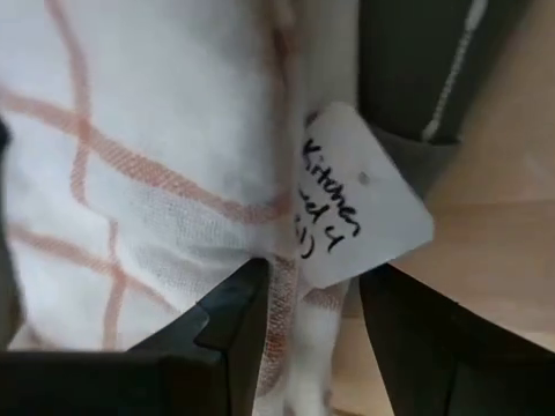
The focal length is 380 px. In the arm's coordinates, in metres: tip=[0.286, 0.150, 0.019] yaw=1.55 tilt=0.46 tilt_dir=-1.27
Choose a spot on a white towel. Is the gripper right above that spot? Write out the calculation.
White towel: pixel (287, 294)
Where the gripper would land: (319, 273)
Gap right in the picture ≈ -0.008 m
Gap up in the picture ≈ -0.006 m
Picture right, in the arm's axes = (cos(yaw), sin(yaw)) = (cos(1.55), sin(1.55)) = (0.021, 1.000)
Picture up, in the arm's axes = (-sin(yaw), cos(yaw)) = (-1.000, 0.021)
Move = gap right · picture right + gap up · picture up = -0.008 · (0.021, 1.000) + (-0.006) · (-1.000, 0.021) = (0.006, -0.008) m
Goal = tip + move = (0.286, 0.150) + (0.006, -0.008) = (0.292, 0.142) m
Length of the move = √(0.006² + (-0.008)²) = 0.010 m
Lined up (within 0.02 m)? 0.010 < 0.02, so yes
